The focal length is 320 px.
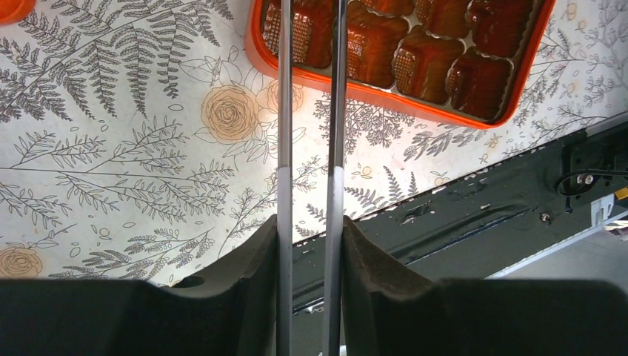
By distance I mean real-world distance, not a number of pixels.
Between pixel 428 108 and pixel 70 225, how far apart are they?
253 millimetres

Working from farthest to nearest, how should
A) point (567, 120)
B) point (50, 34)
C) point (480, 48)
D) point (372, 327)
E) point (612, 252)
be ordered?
point (612, 252)
point (567, 120)
point (480, 48)
point (50, 34)
point (372, 327)

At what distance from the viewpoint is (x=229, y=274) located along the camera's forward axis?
0.081 meters

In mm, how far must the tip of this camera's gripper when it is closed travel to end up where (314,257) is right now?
133

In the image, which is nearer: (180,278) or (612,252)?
(180,278)

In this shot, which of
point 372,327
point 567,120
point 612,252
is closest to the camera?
point 372,327

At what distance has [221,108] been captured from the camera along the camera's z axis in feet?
0.730

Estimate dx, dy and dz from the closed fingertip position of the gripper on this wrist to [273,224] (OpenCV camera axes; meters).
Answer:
(-0.015, -0.001, -0.019)

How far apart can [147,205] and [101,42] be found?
10.8 cm

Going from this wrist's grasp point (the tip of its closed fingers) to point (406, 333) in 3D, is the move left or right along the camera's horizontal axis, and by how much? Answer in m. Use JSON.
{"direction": "right", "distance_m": 0.017}

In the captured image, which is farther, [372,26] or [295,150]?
[295,150]

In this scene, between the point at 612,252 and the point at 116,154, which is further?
the point at 612,252

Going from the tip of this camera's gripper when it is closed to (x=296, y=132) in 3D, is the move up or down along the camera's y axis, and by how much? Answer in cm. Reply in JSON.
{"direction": "up", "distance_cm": 5.6}

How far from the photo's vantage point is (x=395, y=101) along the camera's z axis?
0.203 m

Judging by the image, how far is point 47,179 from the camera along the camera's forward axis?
205mm

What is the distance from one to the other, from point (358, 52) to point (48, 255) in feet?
0.856

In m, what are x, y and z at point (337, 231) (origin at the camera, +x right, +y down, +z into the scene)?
(0.008, 0.019, 0.122)

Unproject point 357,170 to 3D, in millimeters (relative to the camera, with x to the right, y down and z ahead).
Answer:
(34, -9, 264)

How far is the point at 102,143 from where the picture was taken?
0.208 m

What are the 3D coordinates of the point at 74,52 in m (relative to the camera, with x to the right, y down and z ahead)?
(-0.146, -0.078, 0.191)

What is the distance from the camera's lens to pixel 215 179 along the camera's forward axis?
0.235 metres

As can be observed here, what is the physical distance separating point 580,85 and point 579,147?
0.061 m

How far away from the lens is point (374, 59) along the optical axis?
0.230m

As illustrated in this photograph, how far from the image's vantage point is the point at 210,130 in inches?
8.83

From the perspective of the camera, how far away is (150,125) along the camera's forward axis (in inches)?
8.39

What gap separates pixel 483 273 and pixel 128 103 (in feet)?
1.166

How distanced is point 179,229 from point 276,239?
14.2cm
